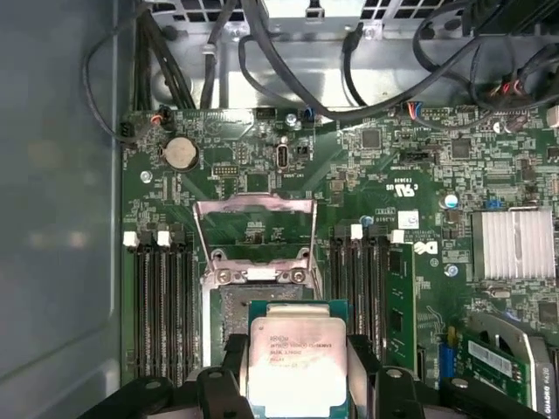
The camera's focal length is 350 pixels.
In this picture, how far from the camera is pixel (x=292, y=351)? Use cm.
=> Depth: 15.3 centimetres.
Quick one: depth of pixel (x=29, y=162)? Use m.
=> Depth: 0.143 metres.
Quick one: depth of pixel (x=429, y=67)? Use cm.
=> Looks like 21.5 centimetres.
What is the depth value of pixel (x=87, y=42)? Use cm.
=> I'd say 19.1 centimetres.
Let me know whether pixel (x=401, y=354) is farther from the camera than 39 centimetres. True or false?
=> False
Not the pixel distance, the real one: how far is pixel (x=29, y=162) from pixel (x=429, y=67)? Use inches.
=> Close to 8.8 inches.
